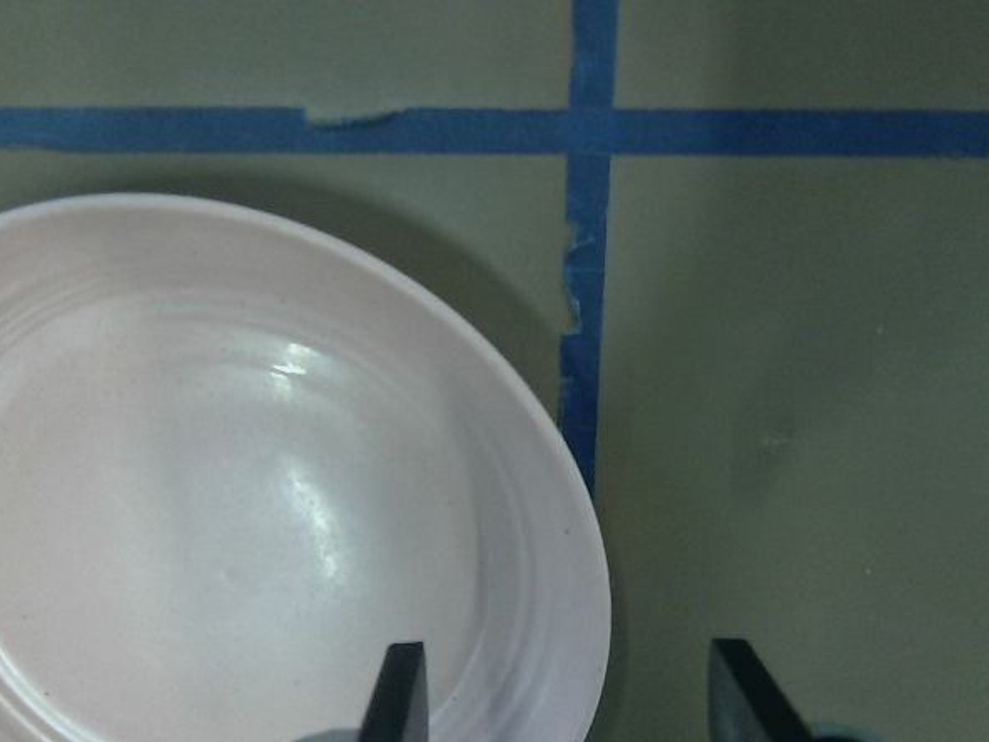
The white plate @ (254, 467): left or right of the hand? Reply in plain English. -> The white plate @ (254, 467) lies to the gripper's left.
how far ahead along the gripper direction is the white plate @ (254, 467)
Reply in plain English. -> The approach-axis offset between the TCP and the white plate @ (254, 467) is 42mm.
